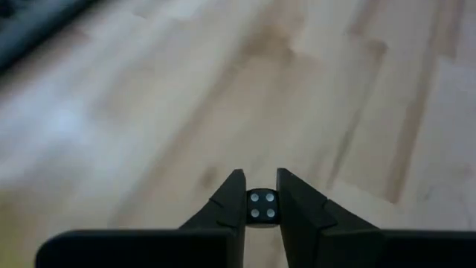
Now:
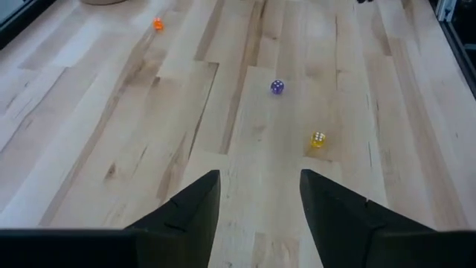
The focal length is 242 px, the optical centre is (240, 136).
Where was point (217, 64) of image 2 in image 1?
[383, 45]
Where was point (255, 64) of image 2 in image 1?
[452, 53]
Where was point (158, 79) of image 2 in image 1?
[292, 53]
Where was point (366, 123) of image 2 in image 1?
out of view
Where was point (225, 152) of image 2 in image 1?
[397, 197]
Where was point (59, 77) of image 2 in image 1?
[168, 30]
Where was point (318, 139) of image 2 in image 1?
out of view
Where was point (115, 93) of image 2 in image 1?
[231, 62]
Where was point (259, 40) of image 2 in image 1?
[460, 19]
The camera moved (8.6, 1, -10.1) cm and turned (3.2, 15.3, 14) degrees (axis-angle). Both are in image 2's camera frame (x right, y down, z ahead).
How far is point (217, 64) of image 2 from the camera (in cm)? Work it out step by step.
Match in image 1: (383, 45)
Lens distortion: small
With the camera's turn undone = (383, 45) rotated by (-3.2, -15.3, -14) degrees = (284, 47)
Shift in x = 284 - 217 = 67 px
Pixels from centre = 284 - 240 = 44 px
Depth = (focal length * move right - pixels from centre * move ahead) / shift = (242 * 8.6 - 44 * (-10.1)) / 67 = (2081.2 - (-444.4)) / 67 = 2525.6 / 67 = 37.7 cm
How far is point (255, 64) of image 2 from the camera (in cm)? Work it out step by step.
Match in image 1: (452, 53)
Lens distortion: small
With the camera's turn undone = (452, 53) rotated by (-3.2, -15.3, -14) degrees = (336, 46)
Shift in x = 336 - 255 = 81 px
Pixels from centre = 336 - 240 = 96 px
Depth = (focal length * move right - pixels from centre * move ahead) / shift = (242 * 8.6 - 96 * (-10.1)) / 81 = (2081.2 - (-969.6)) / 81 = 3050.8 / 81 = 37.7 cm
